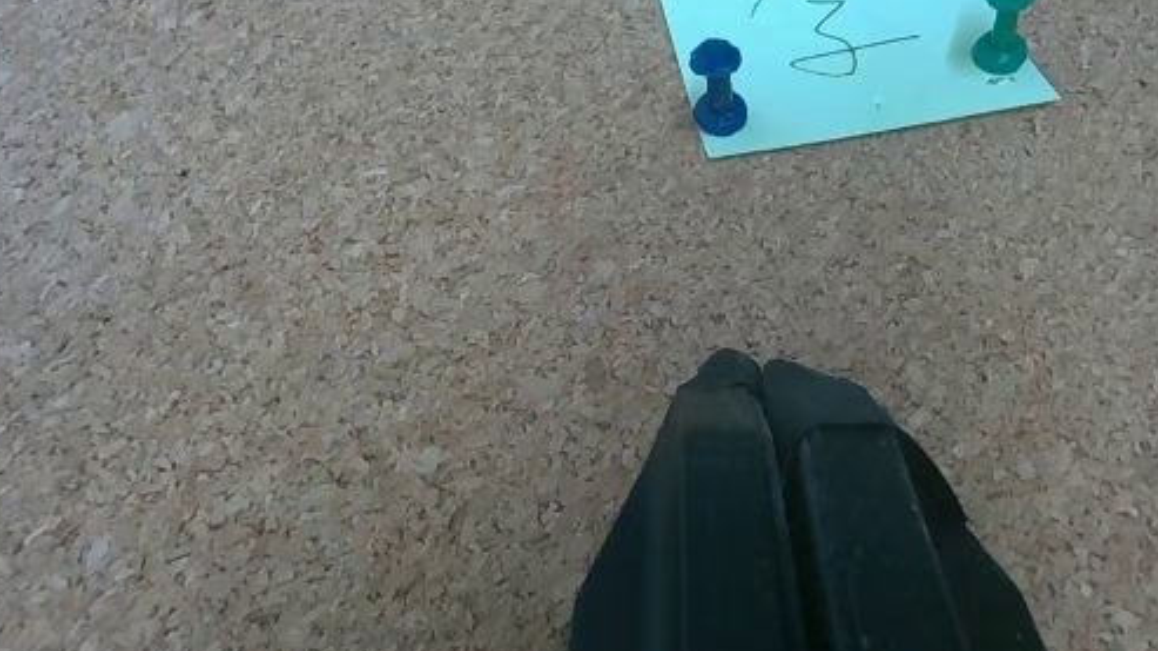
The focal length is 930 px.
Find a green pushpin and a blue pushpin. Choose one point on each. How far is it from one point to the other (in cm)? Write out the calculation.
Green pushpin: pixel (1004, 24), depth ≈ 13.2 cm
Blue pushpin: pixel (717, 83), depth ≈ 12.6 cm
Gap across the image ≈ 4.3 cm
Depth gap = 13.2 - 12.6 = 0.6 cm
Total distance = sqrt(gap across the image^2 + depth gap^2) = sqrt(4.3^2 + 0.6^2) = 4.3 cm
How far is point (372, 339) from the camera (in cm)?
11.6
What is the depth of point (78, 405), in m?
0.11
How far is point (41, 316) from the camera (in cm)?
12.0
